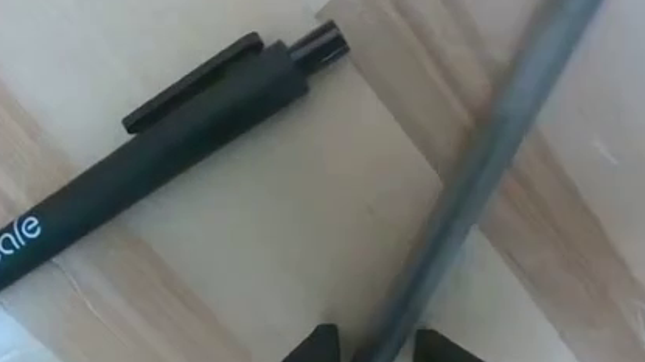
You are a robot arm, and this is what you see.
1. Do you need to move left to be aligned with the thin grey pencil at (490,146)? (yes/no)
no
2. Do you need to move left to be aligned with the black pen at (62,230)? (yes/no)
yes
